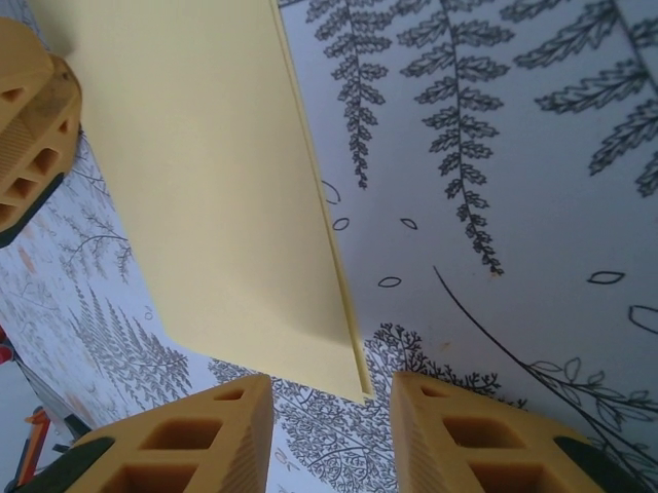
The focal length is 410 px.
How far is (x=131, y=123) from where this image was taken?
11.8 centimetres

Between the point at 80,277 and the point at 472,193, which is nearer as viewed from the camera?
the point at 472,193

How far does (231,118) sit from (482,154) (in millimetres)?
56

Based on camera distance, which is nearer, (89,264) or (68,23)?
(68,23)

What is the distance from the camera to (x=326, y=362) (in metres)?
0.109

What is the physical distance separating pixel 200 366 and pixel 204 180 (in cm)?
9.0

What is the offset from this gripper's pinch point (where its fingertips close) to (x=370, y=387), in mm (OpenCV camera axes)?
(10, 2, 9)

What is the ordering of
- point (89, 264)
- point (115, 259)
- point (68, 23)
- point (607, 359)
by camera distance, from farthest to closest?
1. point (89, 264)
2. point (115, 259)
3. point (68, 23)
4. point (607, 359)

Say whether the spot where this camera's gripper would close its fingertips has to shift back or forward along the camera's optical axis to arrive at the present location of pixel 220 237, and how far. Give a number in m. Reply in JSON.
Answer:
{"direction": "forward", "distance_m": 0.021}

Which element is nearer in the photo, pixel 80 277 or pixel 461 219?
pixel 461 219

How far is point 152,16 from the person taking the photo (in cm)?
9.2

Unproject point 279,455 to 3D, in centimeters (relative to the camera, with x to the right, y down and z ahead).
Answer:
(-2.0, 8.1, 15.5)

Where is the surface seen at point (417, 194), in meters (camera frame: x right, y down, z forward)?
(0.015, -0.009, 0.071)

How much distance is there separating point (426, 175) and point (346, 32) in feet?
0.087

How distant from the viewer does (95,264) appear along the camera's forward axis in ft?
0.628

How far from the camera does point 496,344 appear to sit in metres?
0.074

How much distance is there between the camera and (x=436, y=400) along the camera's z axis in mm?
76

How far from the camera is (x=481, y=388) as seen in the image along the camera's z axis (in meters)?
0.080

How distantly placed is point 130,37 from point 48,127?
1.86 inches

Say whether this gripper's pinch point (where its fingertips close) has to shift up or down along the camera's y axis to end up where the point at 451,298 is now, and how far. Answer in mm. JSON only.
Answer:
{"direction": "up", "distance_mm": 24}

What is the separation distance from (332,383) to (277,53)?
0.273 feet

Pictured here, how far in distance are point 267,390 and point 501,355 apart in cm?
4.7

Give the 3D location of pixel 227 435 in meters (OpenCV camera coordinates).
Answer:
(-0.017, 0.031, 0.065)

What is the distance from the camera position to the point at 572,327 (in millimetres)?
64

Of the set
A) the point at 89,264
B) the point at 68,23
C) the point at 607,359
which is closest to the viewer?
the point at 607,359

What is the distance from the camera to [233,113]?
90mm

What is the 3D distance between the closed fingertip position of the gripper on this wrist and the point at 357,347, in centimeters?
1.2
